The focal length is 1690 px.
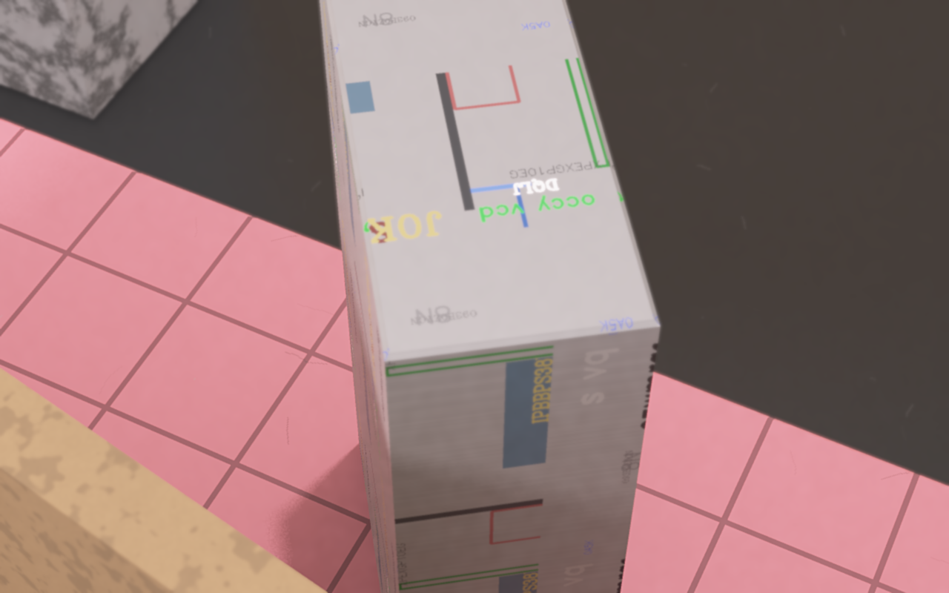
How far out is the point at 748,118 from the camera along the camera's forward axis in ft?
5.257

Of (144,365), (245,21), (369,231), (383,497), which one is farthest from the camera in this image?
(245,21)

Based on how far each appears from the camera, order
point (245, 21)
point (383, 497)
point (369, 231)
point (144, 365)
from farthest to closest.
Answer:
point (245, 21) > point (144, 365) > point (383, 497) > point (369, 231)

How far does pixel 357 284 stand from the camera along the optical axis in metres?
0.288

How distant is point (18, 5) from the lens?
151.4cm

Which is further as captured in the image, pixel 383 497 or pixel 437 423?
pixel 383 497

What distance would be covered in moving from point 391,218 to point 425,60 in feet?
0.107

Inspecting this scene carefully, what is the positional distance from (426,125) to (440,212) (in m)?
0.017

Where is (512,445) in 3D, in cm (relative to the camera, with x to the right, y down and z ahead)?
(0.6, 2.2, 24.7)

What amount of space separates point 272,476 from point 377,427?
0.430ft

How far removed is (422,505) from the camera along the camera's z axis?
25.6 cm

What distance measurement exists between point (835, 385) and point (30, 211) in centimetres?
104.6

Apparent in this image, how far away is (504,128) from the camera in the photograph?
0.251m

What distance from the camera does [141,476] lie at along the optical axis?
207 mm

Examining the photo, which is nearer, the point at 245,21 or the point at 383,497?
the point at 383,497

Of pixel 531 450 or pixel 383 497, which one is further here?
pixel 383 497

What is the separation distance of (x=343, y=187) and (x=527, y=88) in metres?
0.053

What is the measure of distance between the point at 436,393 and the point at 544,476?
3.0 cm

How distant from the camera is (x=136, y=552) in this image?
0.659ft

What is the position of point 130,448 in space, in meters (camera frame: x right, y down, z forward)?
(-0.084, 0.037, 0.412)

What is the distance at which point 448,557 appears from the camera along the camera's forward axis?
269 mm

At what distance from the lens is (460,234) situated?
0.239 metres

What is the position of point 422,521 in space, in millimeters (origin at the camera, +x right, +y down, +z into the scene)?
(-8, 35, 260)
